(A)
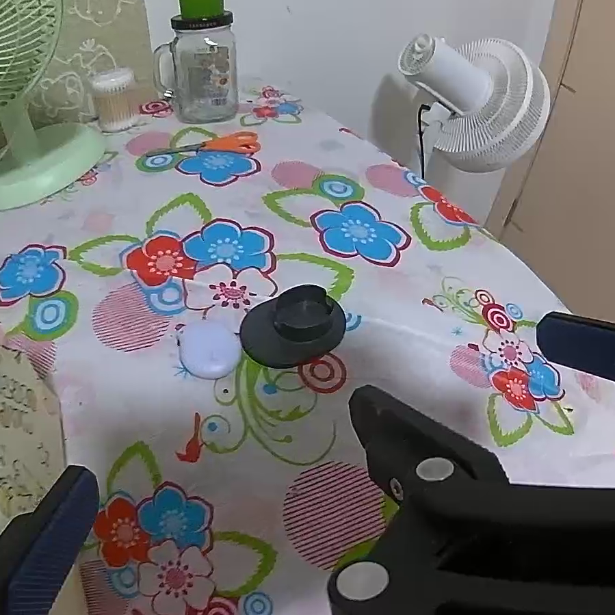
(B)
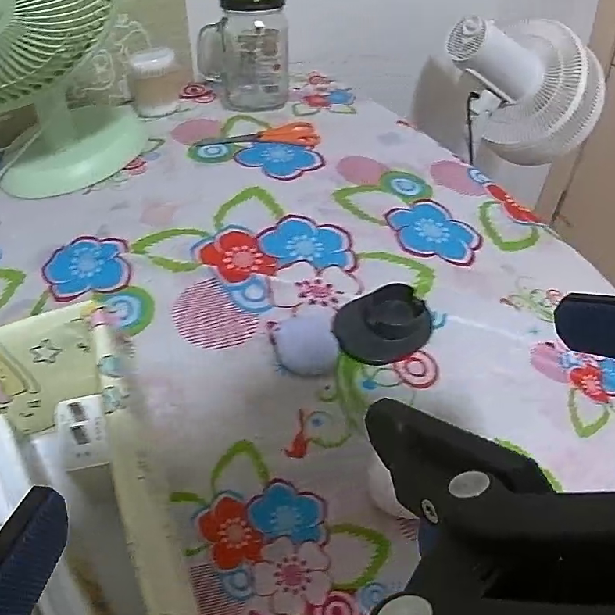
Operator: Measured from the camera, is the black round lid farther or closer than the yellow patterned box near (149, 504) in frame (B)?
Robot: Farther
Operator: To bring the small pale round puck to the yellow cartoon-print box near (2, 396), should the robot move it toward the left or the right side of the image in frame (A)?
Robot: Left
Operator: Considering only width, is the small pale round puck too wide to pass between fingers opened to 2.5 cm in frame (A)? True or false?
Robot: True
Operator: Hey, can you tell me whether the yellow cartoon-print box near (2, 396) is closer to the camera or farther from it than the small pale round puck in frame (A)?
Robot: Closer
